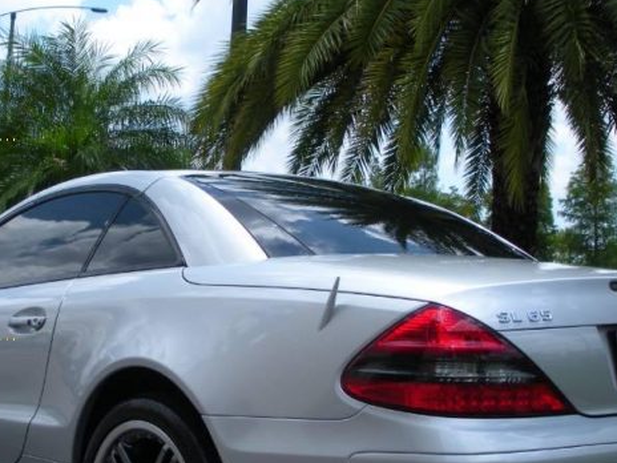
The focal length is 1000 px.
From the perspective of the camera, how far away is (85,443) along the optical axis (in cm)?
330

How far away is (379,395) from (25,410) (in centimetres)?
154

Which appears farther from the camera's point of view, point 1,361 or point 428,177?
point 428,177

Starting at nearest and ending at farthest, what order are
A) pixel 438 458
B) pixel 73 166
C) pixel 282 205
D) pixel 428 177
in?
pixel 438 458 < pixel 282 205 < pixel 73 166 < pixel 428 177

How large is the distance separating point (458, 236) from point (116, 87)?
882 centimetres

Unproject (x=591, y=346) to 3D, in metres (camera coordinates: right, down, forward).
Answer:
(0.77, 0.31, 2.75)

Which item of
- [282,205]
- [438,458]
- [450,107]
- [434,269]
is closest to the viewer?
[438,458]

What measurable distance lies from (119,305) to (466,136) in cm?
556

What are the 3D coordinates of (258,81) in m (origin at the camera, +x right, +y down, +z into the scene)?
(-0.45, -1.35, 9.13)

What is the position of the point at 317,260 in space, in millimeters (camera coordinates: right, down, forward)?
(26, 87, 3020)

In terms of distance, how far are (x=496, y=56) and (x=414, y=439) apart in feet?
18.9

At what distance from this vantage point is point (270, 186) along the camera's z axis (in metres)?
3.82

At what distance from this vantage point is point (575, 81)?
313 inches

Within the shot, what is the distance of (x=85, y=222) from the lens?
385 centimetres

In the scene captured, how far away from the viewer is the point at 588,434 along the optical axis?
8.69 feet

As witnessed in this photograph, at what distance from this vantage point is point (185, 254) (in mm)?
3265

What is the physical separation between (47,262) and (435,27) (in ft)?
16.3

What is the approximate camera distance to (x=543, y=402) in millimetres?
2618

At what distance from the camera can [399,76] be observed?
864cm

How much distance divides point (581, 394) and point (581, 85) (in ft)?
18.9

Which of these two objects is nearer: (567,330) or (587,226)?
(567,330)

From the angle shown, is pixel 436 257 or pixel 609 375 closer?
pixel 609 375

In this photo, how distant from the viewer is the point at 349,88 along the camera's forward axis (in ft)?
30.7
